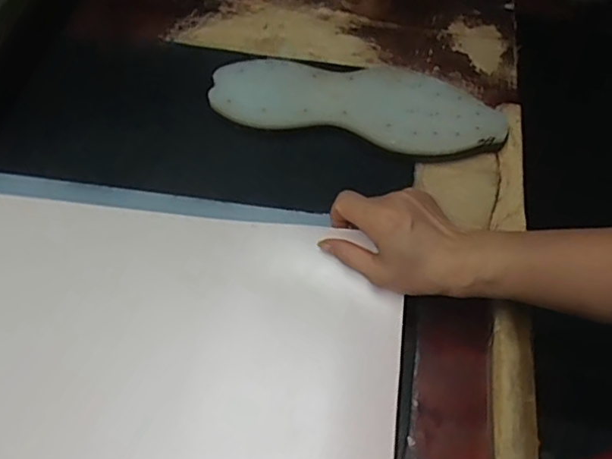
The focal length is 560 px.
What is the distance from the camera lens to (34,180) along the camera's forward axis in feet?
1.64

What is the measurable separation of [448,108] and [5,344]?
1.452 ft

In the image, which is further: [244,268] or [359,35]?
[359,35]

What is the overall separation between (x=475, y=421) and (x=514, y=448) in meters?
0.04

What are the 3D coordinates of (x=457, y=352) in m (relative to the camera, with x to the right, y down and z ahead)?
(0.126, 0.102, 0.455)

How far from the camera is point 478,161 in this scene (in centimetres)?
55.0

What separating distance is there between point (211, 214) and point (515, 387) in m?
0.28

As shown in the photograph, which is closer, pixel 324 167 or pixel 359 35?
pixel 324 167

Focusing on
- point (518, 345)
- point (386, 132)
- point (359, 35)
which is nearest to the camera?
point (518, 345)

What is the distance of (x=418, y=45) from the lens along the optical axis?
629 mm

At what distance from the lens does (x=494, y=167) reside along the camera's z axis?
55.3 centimetres

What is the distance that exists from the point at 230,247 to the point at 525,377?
25.8cm

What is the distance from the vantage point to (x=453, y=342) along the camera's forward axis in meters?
0.46

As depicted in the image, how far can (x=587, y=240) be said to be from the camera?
0.39 m

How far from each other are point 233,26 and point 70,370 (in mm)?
404

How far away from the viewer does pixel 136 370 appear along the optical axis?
0.48m

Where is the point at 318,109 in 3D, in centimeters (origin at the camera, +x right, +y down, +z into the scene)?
(1.2, -11.7, 55.2)

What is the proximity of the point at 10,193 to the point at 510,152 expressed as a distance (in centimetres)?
45.5

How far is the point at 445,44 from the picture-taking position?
0.64m

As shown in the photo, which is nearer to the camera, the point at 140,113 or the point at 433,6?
the point at 140,113

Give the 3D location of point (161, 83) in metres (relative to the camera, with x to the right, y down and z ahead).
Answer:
(-0.143, -0.145, 0.574)

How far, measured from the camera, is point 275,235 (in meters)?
0.47

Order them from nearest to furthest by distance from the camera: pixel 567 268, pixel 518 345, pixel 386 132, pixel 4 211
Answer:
pixel 567 268
pixel 518 345
pixel 4 211
pixel 386 132
